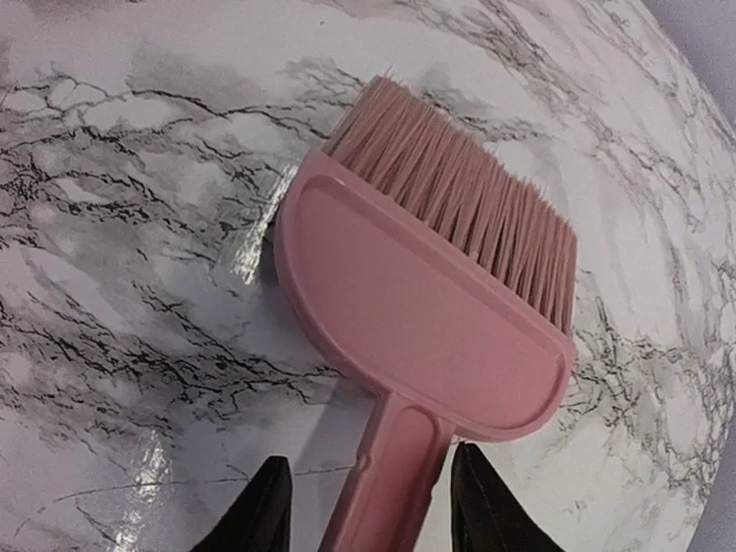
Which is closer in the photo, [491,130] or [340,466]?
[340,466]

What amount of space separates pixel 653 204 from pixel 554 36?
12.6 centimetres

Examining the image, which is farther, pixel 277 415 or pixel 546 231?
pixel 546 231

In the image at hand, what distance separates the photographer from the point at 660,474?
0.201 m

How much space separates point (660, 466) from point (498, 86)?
0.898 feet

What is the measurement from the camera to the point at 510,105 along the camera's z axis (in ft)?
0.560

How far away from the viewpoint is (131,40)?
11.6 cm

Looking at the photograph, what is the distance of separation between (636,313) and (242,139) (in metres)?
0.225

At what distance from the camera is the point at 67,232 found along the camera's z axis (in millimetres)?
106

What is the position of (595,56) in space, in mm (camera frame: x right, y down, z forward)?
(159, -145, 206)

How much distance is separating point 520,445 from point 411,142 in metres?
0.138

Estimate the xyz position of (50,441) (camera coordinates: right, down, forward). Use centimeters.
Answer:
(-10.5, 5.7, 9.7)

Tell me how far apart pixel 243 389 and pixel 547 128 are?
0.184 m

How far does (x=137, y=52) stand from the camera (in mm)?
117

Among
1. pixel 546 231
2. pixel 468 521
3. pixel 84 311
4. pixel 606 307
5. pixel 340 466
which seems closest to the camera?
pixel 468 521

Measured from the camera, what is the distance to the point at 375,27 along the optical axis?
15.0 centimetres

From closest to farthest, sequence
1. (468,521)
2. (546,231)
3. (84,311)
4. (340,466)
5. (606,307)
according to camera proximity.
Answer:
(468,521) < (84,311) < (340,466) < (546,231) < (606,307)

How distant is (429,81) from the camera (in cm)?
15.6

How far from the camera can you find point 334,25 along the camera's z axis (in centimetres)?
14.4

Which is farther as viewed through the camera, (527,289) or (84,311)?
(527,289)

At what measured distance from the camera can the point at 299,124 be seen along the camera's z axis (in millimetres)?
136

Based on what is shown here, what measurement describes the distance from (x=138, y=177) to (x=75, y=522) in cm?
12.5

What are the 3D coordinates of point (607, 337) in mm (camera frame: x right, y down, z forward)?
(133, 35, 182)
